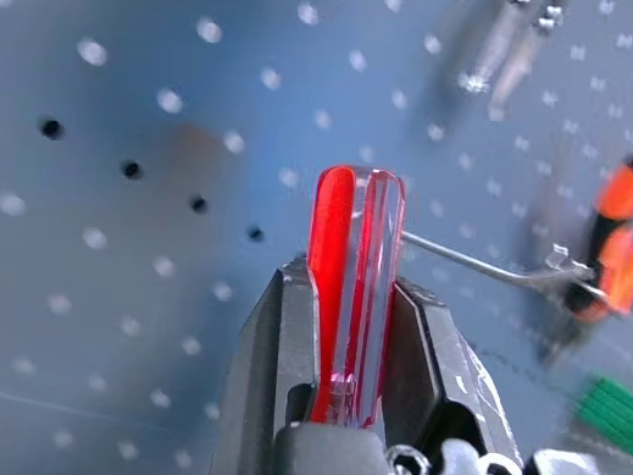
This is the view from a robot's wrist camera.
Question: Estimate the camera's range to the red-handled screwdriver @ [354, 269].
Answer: Around 11.1 cm.

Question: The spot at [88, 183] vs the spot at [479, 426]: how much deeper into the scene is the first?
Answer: Around 11.3 cm.

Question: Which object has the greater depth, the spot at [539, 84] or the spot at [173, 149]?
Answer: The spot at [539, 84].

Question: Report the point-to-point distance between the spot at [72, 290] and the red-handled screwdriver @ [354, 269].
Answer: Around 13.7 cm.

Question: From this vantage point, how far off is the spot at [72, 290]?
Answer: Around 19.4 cm.

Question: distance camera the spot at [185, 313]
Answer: Around 22.1 cm.

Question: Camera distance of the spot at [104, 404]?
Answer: Around 21.1 cm.

